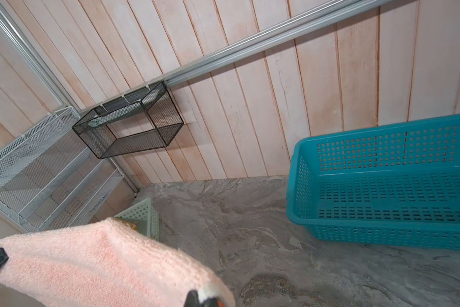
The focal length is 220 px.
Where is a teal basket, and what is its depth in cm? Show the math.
Position in the image: (426, 183)
Edge pixels: (408, 122), (408, 246)
Size in pixels = 246 - 122 = 124 px
Actual size ≈ 24.8 cm
Distance from the camera = focal length × actual size / size in pixels = 220 × 24.8 / 124 = 44.0 cm
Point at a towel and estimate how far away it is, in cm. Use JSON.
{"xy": [100, 273], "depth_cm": 19.3}
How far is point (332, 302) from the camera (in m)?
0.408
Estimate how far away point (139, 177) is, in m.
1.023
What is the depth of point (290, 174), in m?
0.526
